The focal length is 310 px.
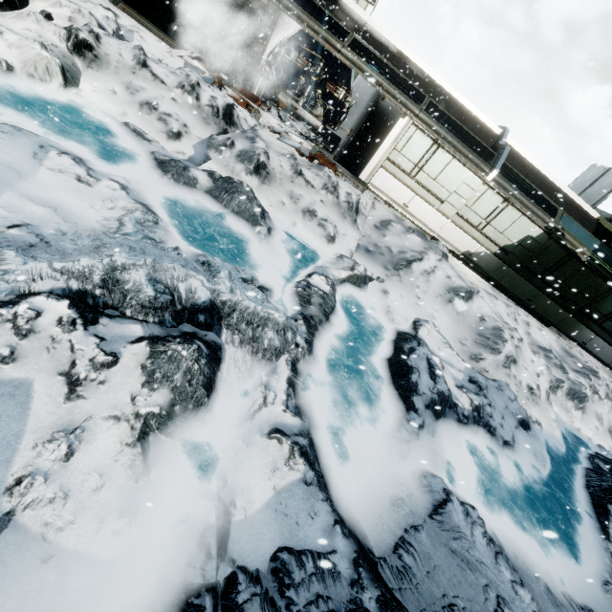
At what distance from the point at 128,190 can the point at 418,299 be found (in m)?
7.93

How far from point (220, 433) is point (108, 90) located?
8.73 meters

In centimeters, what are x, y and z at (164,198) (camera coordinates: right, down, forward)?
(-300, -229, 651)

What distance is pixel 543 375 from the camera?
9.87 meters

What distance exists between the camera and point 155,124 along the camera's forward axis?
773 cm

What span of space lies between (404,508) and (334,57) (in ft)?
66.8

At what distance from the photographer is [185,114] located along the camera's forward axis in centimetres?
844

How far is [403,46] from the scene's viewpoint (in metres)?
12.5

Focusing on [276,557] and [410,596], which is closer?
[276,557]

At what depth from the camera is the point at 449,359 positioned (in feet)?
27.2

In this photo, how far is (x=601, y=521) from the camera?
6.96m

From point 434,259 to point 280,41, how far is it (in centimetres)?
947

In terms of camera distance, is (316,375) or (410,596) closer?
(410,596)

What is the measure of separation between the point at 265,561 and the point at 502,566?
3.47 metres

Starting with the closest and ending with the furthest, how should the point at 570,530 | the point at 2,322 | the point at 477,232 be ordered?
the point at 2,322 → the point at 570,530 → the point at 477,232

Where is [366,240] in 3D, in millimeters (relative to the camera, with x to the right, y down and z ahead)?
(2049, -2211, 10328)

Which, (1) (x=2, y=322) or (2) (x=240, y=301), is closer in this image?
(1) (x=2, y=322)

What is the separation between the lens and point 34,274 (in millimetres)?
3342

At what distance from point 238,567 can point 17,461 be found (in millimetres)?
2104

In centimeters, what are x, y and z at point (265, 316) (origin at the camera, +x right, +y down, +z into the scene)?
(-65, 16, 486)

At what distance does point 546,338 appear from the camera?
43.0ft

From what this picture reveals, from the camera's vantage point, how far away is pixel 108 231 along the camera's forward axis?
474cm

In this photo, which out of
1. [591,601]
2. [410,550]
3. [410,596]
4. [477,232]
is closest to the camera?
[410,596]
